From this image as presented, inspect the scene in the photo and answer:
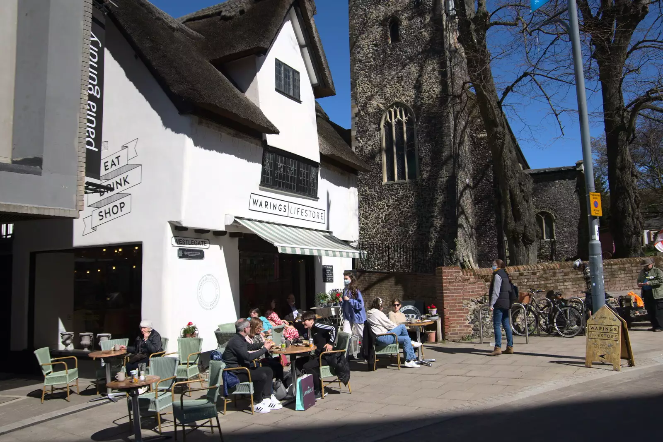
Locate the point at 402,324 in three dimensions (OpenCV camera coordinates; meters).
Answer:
(1.37, 1.98, 9.59)

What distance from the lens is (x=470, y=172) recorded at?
81.5 ft

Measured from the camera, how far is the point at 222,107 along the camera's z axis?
33.2ft

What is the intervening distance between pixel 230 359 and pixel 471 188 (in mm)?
19830

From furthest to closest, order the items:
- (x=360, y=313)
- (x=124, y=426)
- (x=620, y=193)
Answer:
(x=620, y=193) > (x=360, y=313) > (x=124, y=426)

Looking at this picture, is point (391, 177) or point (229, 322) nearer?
point (229, 322)

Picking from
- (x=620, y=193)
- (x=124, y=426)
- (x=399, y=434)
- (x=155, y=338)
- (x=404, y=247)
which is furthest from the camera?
(x=404, y=247)

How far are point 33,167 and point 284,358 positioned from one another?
5.68 m

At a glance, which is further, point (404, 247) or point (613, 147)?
point (404, 247)

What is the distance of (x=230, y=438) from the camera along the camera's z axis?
233 inches

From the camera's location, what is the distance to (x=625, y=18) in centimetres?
1590

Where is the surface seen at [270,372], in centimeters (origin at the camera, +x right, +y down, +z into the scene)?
(-89, 220, 727)

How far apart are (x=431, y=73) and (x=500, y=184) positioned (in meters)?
10.1

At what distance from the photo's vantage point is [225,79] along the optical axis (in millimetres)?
11836

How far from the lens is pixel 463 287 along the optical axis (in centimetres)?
1248

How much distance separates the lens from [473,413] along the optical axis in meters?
6.29

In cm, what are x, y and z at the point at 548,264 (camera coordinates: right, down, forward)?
(607, 121, 1399)

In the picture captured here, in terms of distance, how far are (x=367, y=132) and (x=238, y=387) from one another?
20.6 meters

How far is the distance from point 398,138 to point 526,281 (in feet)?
44.0

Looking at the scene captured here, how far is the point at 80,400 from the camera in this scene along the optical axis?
8430 mm

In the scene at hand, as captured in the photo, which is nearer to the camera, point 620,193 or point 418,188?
point 620,193

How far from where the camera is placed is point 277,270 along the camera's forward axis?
13.7 metres

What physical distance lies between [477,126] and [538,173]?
5316 mm
